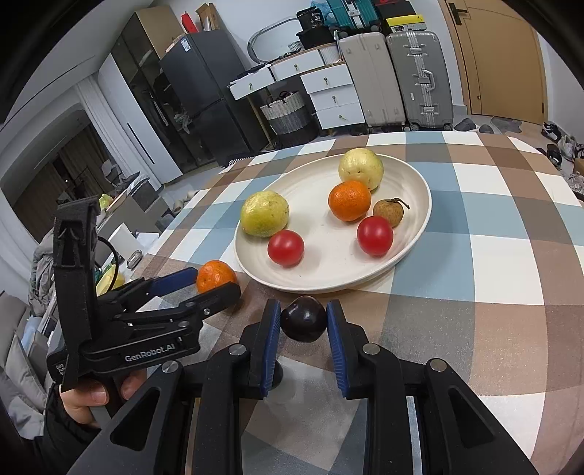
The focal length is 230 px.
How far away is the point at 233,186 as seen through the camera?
1.426 ft

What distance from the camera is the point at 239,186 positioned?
16.63 inches

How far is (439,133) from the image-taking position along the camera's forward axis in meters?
0.301

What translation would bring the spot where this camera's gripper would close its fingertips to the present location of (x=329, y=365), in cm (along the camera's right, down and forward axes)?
(1.8, 4.3, 1.4)

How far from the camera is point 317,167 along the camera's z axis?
0.297m

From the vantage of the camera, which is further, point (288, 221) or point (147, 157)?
point (147, 157)

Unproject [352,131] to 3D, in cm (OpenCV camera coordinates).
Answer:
(47.3, -114.2, 185.5)

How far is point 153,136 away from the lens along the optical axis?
8.877ft

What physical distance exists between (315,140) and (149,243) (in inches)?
72.63

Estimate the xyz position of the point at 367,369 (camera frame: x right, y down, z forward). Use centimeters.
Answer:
(2.3, 4.2, 7.1)

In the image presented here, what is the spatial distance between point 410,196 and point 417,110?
1965 millimetres

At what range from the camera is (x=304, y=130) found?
200.0 centimetres

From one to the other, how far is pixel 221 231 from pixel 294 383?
25.4cm

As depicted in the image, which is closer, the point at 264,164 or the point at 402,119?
the point at 264,164

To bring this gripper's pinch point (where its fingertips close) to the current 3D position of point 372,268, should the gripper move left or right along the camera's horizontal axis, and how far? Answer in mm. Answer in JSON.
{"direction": "right", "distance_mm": 56}

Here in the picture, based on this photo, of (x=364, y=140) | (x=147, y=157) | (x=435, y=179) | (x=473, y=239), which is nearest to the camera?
(x=473, y=239)

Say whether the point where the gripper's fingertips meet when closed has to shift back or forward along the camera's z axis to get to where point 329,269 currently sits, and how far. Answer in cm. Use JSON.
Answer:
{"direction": "forward", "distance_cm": 6.9}

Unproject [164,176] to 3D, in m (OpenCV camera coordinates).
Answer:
(-2.524, -1.387, 3.360)

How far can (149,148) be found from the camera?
294.0 centimetres

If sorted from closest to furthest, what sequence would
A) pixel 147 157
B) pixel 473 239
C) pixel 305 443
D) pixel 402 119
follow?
pixel 305 443
pixel 473 239
pixel 402 119
pixel 147 157

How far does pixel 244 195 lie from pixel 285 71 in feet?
6.312

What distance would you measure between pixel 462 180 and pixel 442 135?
154 mm

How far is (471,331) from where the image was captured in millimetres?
115

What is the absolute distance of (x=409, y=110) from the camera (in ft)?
5.020

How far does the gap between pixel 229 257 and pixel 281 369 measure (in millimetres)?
168

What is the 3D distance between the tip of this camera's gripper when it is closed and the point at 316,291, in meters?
0.033

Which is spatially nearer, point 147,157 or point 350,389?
point 350,389
